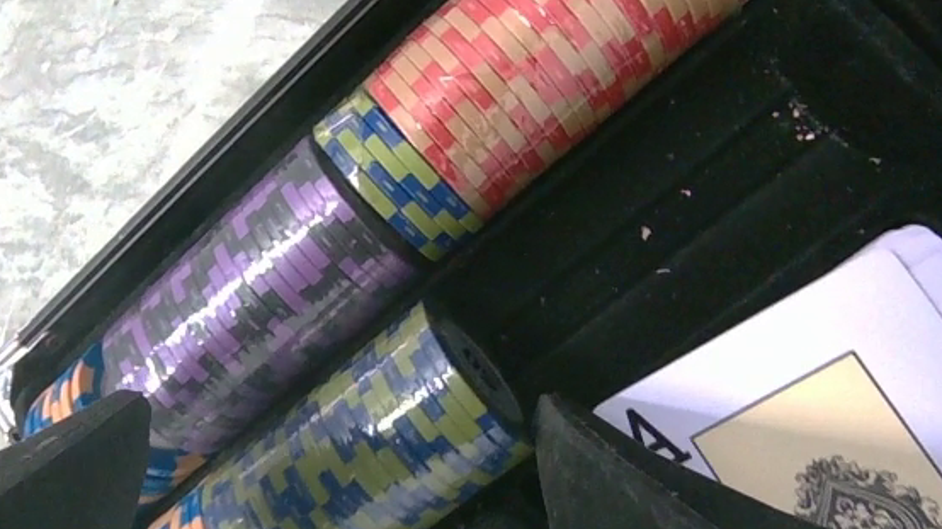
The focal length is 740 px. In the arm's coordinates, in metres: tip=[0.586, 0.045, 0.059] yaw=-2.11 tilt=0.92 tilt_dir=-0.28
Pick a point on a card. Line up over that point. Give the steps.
Card: at (835, 409)
Where the gripper would land: (337, 408)
Error right in the image ~ 0.093 m
Error up in the image ~ 0.001 m
Image right, in the arm's axes = (cos(yaw), sin(yaw)) = (cos(-2.11), sin(-2.11)) = (-0.513, -0.858)
Image up, in the arm's axes = (-sin(yaw), cos(yaw)) = (0.858, -0.513)
Move = error right * image right + error up * image up = 0.093 * (-0.513, -0.858) + 0.001 * (0.858, -0.513) = (-0.047, -0.080) m
New position = tip + move = (0.586, 0.045) + (-0.047, -0.080) = (0.539, -0.035) m
Length of the move = sqrt((-0.047)**2 + (-0.080)**2) = 0.093 m
Lined up to begin with (within 0.02 m)? 0.093 >= 0.02, so no
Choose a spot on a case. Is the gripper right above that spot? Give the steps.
Case: at (864, 114)
Where the gripper would land: (337, 408)
Error right in the image ~ 0.099 m
Error up in the image ~ 0.057 m
Image right, in the arm's axes = (cos(yaw), sin(yaw)) = (cos(-2.11), sin(-2.11)) = (-0.513, -0.858)
Image up, in the arm's axes = (-sin(yaw), cos(yaw)) = (0.858, -0.513)
Move = error right * image right + error up * image up = 0.099 * (-0.513, -0.858) + 0.057 * (0.858, -0.513) = (-0.002, -0.114) m
New position = tip + move = (0.586, 0.045) + (-0.002, -0.114) = (0.584, -0.069) m
Length of the move = sqrt((-0.002)**2 + (-0.114)**2) = 0.114 m
Lined up (within 0.02 m)? 0.114 >= 0.02, so no
